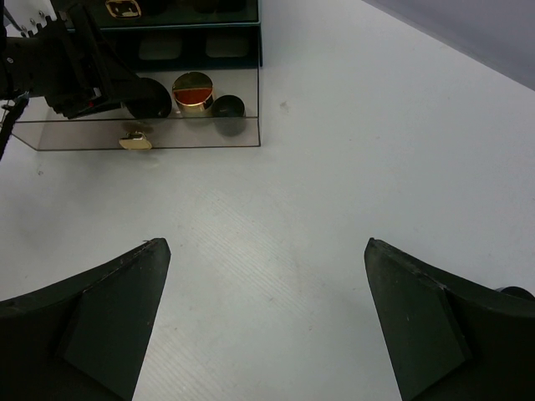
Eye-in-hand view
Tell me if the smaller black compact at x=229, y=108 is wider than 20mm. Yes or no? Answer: Yes.
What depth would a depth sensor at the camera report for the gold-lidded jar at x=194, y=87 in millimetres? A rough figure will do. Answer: 438
